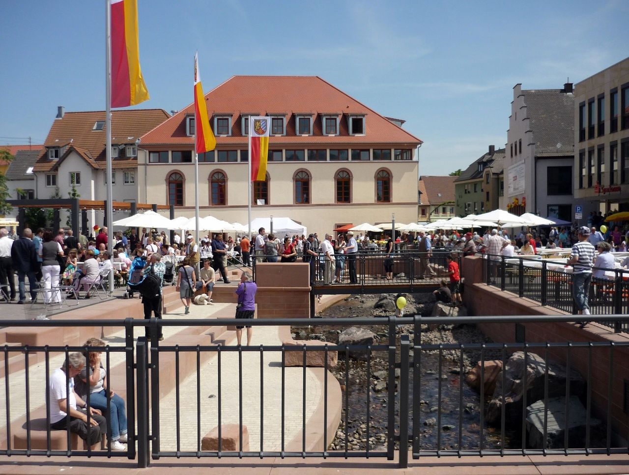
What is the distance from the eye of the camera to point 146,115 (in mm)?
66125

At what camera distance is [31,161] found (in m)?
76.2

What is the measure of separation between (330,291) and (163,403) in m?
14.4

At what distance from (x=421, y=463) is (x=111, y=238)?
13260mm

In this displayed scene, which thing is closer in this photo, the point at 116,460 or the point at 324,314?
the point at 116,460

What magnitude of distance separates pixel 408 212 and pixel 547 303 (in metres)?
41.7

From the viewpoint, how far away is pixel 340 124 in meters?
56.3

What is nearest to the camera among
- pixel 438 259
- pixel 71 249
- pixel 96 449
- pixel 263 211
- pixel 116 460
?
pixel 116 460

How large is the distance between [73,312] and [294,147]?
43482 millimetres

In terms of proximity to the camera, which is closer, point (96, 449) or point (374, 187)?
point (96, 449)

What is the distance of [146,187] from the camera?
178 feet

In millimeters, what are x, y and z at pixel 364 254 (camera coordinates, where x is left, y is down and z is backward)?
(-1941, 663, -23109)

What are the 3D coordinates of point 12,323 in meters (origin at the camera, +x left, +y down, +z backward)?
(2.42, 0.69, -4.80)

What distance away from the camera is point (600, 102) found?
39156 millimetres

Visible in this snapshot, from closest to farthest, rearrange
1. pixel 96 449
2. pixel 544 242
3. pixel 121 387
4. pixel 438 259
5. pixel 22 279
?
pixel 96 449 < pixel 121 387 < pixel 22 279 < pixel 438 259 < pixel 544 242

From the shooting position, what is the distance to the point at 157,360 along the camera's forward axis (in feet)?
15.6

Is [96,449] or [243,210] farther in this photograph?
[243,210]

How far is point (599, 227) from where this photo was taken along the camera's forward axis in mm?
37031

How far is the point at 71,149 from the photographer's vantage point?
62156 mm

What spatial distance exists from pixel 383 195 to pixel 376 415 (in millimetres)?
45516

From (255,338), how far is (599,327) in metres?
7.91

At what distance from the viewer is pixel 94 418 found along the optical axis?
5.72 m

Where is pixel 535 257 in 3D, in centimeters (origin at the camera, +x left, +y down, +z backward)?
(-779, 71, -2116)
